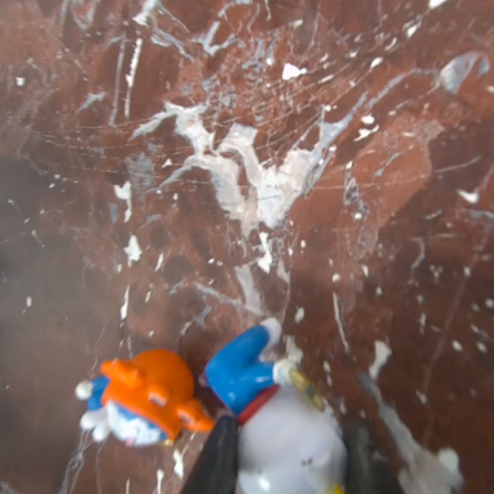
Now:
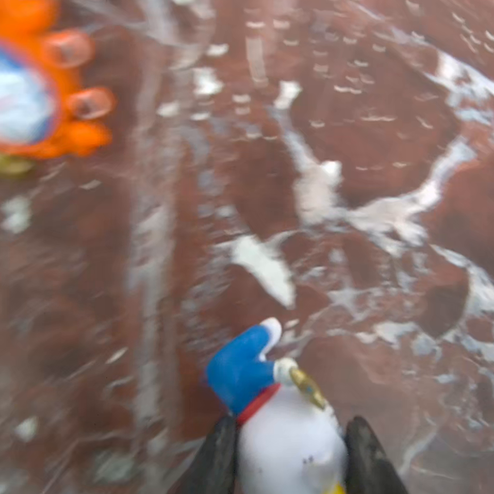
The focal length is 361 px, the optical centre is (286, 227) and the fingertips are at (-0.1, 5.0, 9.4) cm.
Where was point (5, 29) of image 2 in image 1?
[122, 393]
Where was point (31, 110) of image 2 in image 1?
[151, 434]
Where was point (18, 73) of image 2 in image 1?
[135, 420]
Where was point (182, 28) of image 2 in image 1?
[268, 296]
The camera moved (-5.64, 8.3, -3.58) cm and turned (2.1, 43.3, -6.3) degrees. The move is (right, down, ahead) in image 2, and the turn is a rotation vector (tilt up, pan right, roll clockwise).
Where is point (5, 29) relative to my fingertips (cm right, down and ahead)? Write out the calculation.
Same point in image 1: (122, 393)
Lens distortion: small
With the camera's turn undone = (122, 393) rotated by (-2.1, -43.3, 6.3) degrees = (-705, 602)
Disparity in x = -705 - 5 = -710 px
Pixels from centre = -705 - 286 = -991 px
Depth = (focal length * move right - pixels from centre * move ahead) / disparity = (361 * (-5.64) - (-991) * (-3.58)) / (-710) = (-2036.04 - 3547.78) / (-710) = -5583.82 / (-710) = 7.9 cm
Right of the camera ≈ -6.1 cm
Down from the camera ≈ -4.1 cm
From the fingertips = (right, down, depth) - fingertips = (-6.1, -4.1, 7.9) - (-0.1, 5.0, 9.4) = (-6.0, -9.1, -1.5) cm
If I closed now, would that point be between the fingertips? no
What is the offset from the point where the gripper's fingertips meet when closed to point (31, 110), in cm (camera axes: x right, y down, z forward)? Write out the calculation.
Same point in image 1: (151, 434)
Lens distortion: small
With the camera's turn undone = (151, 434) rotated by (-2.1, -43.3, 6.3) degrees = (-557, 664)
Disparity in x = -557 - 31 = -588 px
Pixels from centre = -557 - 286 = -843 px
Depth = (focal length * move right - pixels from centre * move ahead) / disparity = (361 * (-5.64) - (-843) * (-3.58)) / (-588) = (-2036.04 - 3017.94) / (-588) = -5053.98 / (-588) = 8.6 cm
Right of the camera ≈ -6.1 cm
Down from the camera ≈ -2.6 cm
From the fingertips = (right, down, depth) - fingertips = (-6.1, -2.6, 8.6) - (-0.1, 5.0, 9.4) = (-6.0, -7.6, -0.8) cm
If I closed now, would that point be between the fingertips? no
